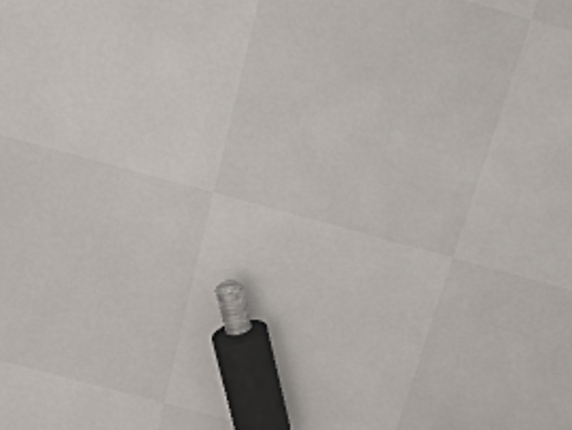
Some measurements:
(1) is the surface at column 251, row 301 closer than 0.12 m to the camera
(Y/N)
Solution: N
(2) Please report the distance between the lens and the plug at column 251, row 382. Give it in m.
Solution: 0.214
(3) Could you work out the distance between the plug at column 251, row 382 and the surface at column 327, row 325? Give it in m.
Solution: 0.020
